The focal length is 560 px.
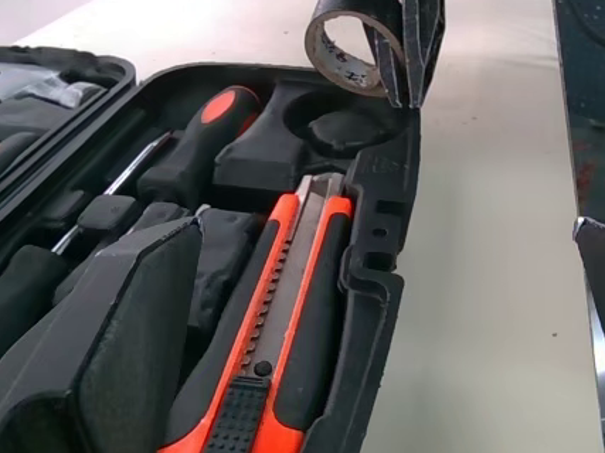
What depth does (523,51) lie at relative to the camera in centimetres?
36.0

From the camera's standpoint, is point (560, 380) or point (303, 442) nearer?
point (303, 442)

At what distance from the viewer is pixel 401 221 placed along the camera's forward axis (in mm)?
194

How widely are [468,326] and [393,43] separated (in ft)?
0.397

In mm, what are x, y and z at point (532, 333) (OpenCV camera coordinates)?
(77, 36, 182)

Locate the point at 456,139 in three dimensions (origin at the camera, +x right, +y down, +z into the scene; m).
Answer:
(0.079, -0.044, 0.277)

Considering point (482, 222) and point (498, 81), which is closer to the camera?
point (482, 222)

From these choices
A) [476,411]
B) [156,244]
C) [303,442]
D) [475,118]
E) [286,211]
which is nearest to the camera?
[156,244]

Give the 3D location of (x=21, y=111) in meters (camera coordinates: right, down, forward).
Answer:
(-0.134, -0.055, 0.274)

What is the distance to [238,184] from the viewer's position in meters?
0.227

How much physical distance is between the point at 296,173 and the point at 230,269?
60 mm

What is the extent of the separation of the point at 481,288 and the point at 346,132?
9.7cm

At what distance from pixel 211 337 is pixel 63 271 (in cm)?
5.8

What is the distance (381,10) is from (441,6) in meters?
0.033

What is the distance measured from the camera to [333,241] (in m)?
0.191

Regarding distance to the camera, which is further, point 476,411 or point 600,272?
point 476,411

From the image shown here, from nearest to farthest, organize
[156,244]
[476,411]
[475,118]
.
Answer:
[156,244], [476,411], [475,118]

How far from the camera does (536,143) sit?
271 millimetres

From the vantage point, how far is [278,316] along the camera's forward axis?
6.77 inches

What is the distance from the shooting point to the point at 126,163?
0.811ft

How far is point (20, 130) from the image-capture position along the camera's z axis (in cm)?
25.9

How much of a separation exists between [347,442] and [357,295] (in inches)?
1.86

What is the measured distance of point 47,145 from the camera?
237 millimetres
